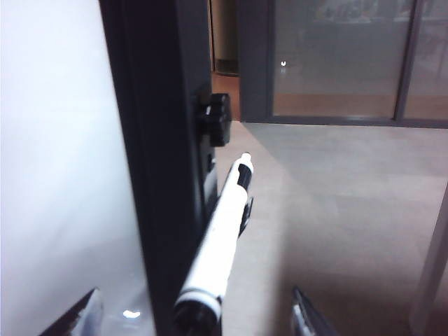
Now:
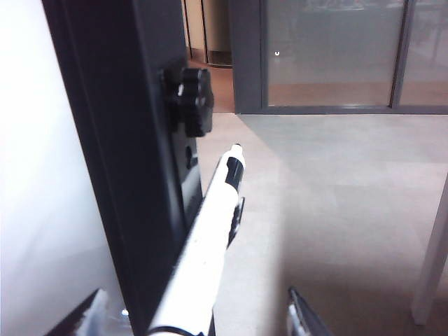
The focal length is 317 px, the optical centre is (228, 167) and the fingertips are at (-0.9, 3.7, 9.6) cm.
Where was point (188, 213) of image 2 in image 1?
[207, 208]
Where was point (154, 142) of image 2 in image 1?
[186, 149]
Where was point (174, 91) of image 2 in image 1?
[203, 111]
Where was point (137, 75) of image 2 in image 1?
[177, 99]
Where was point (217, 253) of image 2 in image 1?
[230, 240]
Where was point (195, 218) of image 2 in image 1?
[212, 212]
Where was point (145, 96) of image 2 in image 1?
[184, 115]
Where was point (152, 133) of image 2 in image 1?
[184, 142]
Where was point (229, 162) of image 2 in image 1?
[240, 168]
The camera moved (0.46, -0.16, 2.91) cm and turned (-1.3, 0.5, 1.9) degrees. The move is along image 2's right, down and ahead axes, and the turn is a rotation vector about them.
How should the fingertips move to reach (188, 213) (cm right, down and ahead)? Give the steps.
Same point in image 1: (207, 208)
Lens distortion: small
With the camera's turn undone = (207, 208) rotated by (1.3, -0.5, -1.9) degrees = (206, 201)
Shift in x = 206 - 188 = 18 px
Pixels from centre = 206 - 228 = -22 px
Depth = (focal length × move right - pixels from centre × move ahead) / shift = (317 × 0.46 - (-22) × 2.91) / 18 = (145.82 - (-64.02)) / 18 = 209.84 / 18 = 11.7 cm
Right of the camera = (x - centre x) × depth / focal length = (188 - 228) × 11.7 / 317 = -1.5 cm
Down from the camera = (y - centre y) × depth / focal length = (213 - 167) × 11.7 / 317 = 1.7 cm
Offset = (right, down, depth) - fingertips = (-1.5, 1.7, 11.7) - (-0.9, 3.7, 9.6) = (-0.6, -2.0, 2.1) cm
Is that point where the fingertips would close? no
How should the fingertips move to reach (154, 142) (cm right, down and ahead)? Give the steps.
Same point in image 1: (186, 149)
Lens distortion: small
With the camera's turn undone = (186, 149) rotated by (1.3, -0.5, -1.9) degrees = (182, 143)
Shift in x = 182 - 154 = 28 px
Pixels from centre = 182 - 228 = -46 px
Depth = (focal length × move right - pixels from centre × move ahead) / shift = (317 × 0.46 - (-46) × 2.91) / 28 = (145.82 - (-133.86)) / 28 = 279.68 / 28 = 10.0 cm
Right of the camera = (x - centre x) × depth / focal length = (154 - 228) × 10.0 / 317 = -2.3 cm
Down from the camera = (y - centre y) × depth / focal length = (142 - 167) × 10.0 / 317 = -0.8 cm
Offset = (right, down, depth) - fingertips = (-2.3, -0.8, 10.0) - (-0.9, 3.7, 9.6) = (-1.4, -4.5, 0.4) cm
Is that point where the fingertips would close? no
